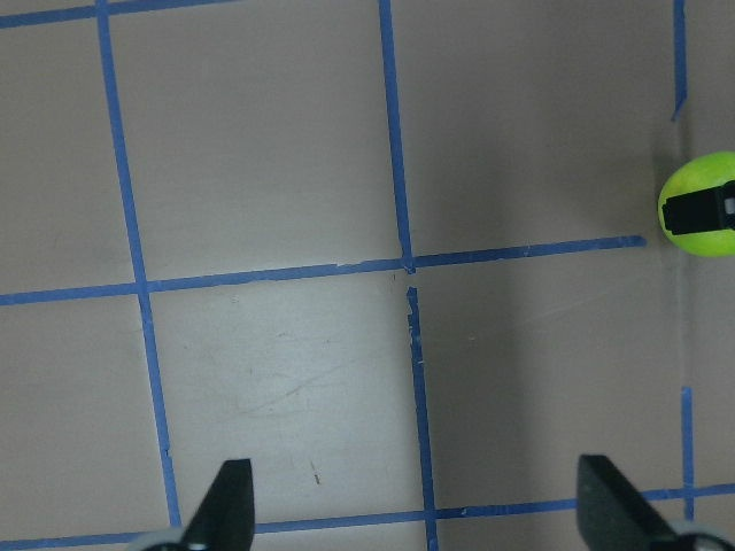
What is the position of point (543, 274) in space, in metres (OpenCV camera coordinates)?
(0.152, -0.002, 0.468)

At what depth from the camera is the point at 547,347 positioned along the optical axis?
1.564 ft

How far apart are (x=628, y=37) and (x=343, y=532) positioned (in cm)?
50.6

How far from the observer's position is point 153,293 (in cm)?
47.8

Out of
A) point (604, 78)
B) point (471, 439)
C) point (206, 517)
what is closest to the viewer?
point (206, 517)

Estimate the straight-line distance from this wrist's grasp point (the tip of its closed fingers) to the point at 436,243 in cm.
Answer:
32.3

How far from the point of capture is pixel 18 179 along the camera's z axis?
468 millimetres

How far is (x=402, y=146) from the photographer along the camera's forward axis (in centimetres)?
45.8

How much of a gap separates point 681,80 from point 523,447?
1.135 feet

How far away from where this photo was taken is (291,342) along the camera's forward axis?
0.48 m

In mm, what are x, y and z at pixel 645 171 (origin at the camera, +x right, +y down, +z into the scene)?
(236, -91, 455)

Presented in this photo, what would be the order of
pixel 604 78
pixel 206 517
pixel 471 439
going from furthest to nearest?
pixel 471 439
pixel 604 78
pixel 206 517

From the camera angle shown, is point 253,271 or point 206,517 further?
point 253,271

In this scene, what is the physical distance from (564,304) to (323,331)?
0.22m

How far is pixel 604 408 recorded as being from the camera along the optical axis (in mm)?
482

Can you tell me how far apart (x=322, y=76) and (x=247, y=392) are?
0.29m

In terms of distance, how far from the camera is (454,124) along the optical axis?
0.46 m

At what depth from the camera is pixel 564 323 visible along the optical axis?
1.553 feet

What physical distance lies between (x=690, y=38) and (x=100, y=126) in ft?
1.66

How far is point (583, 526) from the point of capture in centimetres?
14.1

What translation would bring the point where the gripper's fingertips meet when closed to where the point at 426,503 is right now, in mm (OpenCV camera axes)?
(40, 154, 338)

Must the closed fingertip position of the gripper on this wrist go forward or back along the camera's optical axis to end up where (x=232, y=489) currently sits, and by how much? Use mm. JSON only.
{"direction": "back", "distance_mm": 32}

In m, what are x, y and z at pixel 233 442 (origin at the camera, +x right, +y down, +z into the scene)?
(-0.127, 0.153, 0.494)

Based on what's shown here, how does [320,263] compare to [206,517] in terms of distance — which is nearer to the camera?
[206,517]

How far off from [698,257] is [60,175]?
563 mm

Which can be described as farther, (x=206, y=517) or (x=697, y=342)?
(x=697, y=342)

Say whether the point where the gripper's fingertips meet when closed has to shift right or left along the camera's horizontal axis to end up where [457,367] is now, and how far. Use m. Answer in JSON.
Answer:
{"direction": "right", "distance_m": 0.066}
